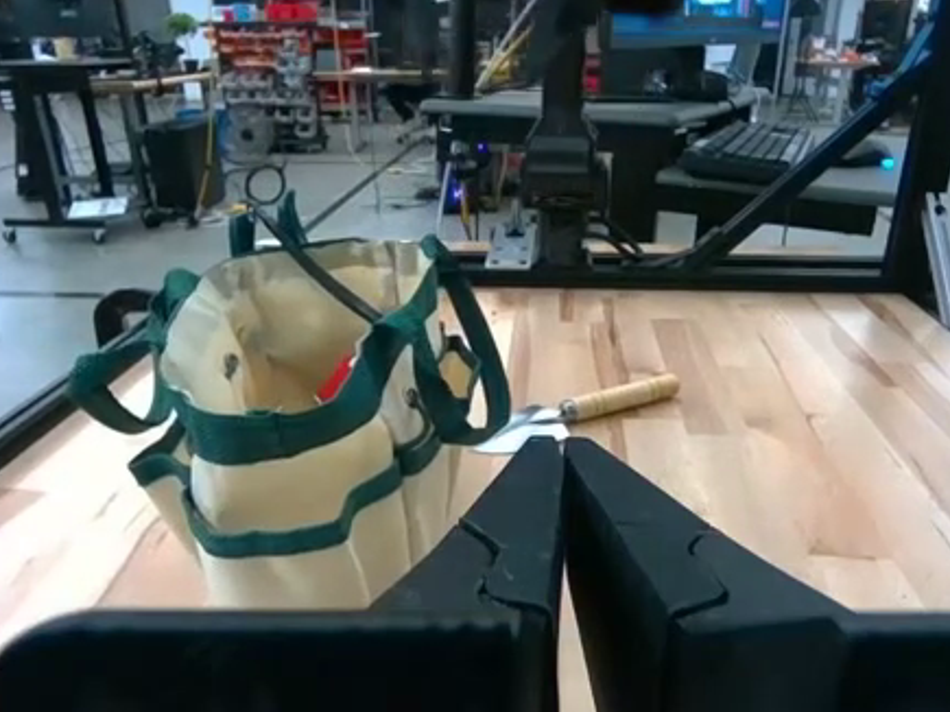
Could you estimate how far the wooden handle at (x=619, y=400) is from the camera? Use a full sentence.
Seen from the camera, the wooden handle at (x=619, y=400) lies at a depth of 51.4 centimetres.
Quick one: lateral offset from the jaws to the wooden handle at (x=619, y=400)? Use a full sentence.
The sideways correction needed to align the end effector with the wooden handle at (x=619, y=400) is 7.7 centimetres right.
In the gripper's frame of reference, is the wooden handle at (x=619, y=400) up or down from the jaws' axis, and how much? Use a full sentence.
The up/down offset of the wooden handle at (x=619, y=400) from the tool axis, in the tool frame, is 15.9 centimetres down.
